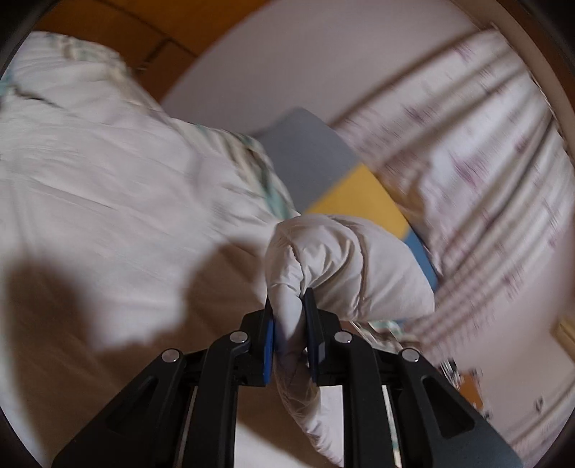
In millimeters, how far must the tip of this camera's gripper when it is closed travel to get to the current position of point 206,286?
76

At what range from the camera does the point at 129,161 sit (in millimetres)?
172

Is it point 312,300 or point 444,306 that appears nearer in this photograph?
point 312,300

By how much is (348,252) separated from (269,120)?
1260 mm

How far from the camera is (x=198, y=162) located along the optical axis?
0.281 metres

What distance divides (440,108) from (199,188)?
1.304 m

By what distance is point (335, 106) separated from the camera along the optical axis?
3.499ft

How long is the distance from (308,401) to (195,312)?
9.8 cm

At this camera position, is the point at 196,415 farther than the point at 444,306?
No

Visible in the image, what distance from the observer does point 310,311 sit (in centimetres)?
9.3

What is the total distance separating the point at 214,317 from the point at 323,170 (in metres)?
0.847

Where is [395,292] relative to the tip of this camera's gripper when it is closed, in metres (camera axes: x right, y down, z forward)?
(0.070, -0.002, 0.003)

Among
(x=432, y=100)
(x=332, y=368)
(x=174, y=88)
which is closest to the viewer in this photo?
(x=332, y=368)

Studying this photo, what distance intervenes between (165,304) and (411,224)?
1.126m

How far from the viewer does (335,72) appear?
1.013 metres

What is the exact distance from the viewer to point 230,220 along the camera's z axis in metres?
0.249

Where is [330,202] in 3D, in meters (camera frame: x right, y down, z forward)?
(0.177, -0.160, 0.901)

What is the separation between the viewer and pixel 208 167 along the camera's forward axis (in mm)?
275

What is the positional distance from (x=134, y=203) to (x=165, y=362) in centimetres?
14.7

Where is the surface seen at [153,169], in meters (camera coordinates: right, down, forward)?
(-0.145, -0.077, 0.201)

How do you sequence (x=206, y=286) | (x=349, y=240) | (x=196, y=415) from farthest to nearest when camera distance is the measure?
(x=206, y=286)
(x=349, y=240)
(x=196, y=415)

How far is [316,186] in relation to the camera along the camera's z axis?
89.6cm

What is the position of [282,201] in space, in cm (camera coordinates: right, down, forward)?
(-1.8, -15.1, 83.2)

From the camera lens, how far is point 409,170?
94.0cm

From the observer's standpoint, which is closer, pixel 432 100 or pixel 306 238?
pixel 306 238

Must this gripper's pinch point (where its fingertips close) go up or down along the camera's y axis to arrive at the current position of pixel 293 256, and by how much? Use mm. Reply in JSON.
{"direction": "up", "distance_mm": 29}

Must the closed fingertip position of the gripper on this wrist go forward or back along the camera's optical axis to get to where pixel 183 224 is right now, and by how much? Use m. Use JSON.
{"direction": "forward", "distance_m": 0.066}
